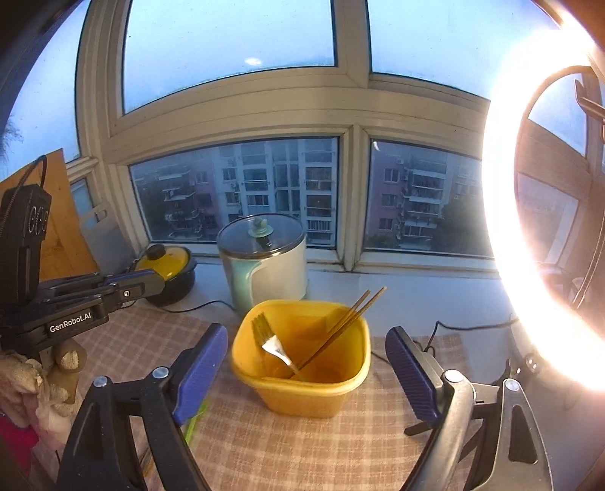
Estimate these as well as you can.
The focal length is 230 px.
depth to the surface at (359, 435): 250 mm
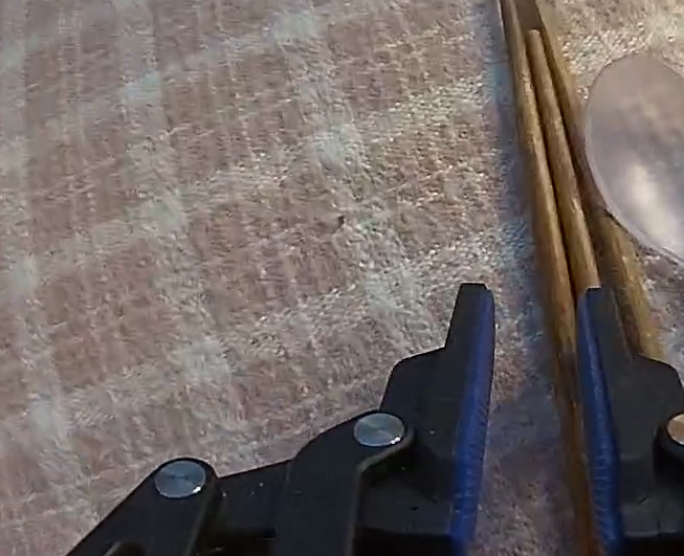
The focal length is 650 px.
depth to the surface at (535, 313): 139 mm
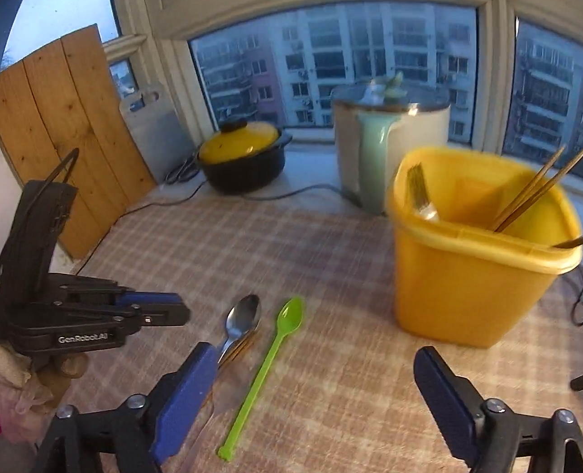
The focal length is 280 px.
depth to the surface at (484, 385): 174 mm
